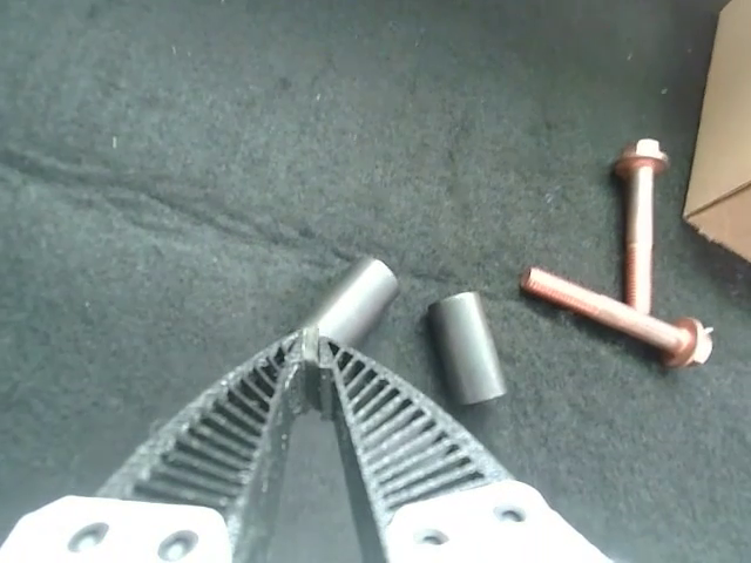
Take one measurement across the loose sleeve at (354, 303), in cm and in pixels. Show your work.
True size ≈ 1.6 cm
Endpoints: (335, 287), (376, 322)
Apparent size = sqrt((376 - 335)^2 + (322 - 287)^2) = 54 px
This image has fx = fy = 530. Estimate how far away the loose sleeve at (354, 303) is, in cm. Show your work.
Distance = focal length * true size / apparent size = 530 * 1.6 / 54 = 15.7 cm
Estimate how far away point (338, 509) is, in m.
0.145
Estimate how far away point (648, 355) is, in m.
0.189
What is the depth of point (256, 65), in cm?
19.2
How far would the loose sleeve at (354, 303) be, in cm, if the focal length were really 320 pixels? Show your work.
Distance = focal length * true size / apparent size = 320 * 1.6 / 54 = 9.5 cm
